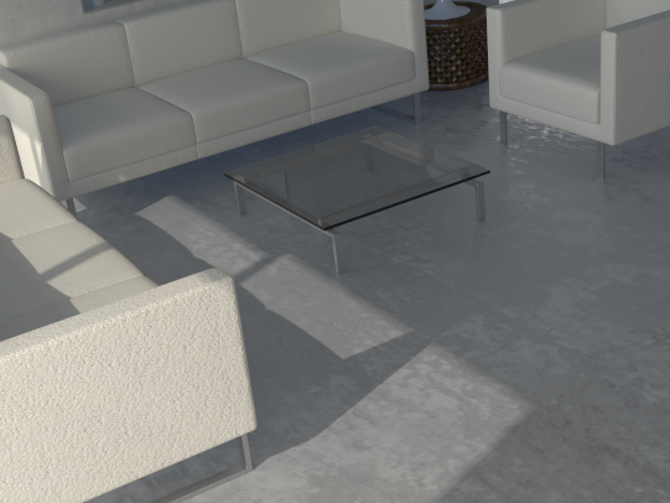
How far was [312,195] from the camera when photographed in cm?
410

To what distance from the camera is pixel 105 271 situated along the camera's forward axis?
3.22 meters

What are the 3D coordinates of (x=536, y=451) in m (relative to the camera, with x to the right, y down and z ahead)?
(0.52, 0.52, 2.83)

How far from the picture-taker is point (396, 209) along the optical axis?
4369mm

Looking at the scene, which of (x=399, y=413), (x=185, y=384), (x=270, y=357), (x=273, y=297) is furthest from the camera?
(x=273, y=297)

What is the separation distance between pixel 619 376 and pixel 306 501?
991mm

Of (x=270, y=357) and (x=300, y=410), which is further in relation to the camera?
(x=270, y=357)

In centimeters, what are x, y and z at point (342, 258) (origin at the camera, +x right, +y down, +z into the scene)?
(3, 2, 388)

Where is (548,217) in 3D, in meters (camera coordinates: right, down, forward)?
(0.79, -0.13, 4.15)

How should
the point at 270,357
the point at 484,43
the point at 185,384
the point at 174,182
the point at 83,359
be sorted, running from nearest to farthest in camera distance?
1. the point at 83,359
2. the point at 185,384
3. the point at 270,357
4. the point at 174,182
5. the point at 484,43

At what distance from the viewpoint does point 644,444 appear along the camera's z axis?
2.82m

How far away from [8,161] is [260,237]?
99cm

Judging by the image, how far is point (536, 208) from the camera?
4237 mm

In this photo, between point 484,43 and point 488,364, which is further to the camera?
point 484,43

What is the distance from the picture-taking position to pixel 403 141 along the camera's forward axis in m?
4.52

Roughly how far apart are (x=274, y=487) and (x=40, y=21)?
9.82 feet

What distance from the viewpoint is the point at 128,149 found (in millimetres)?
4496

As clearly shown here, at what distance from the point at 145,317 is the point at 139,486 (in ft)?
1.96

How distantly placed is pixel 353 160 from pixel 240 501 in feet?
6.32

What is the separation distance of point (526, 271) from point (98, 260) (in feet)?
4.74

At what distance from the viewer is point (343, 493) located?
2747 mm

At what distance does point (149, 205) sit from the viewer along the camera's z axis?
4.71m

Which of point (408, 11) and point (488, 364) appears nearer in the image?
point (488, 364)
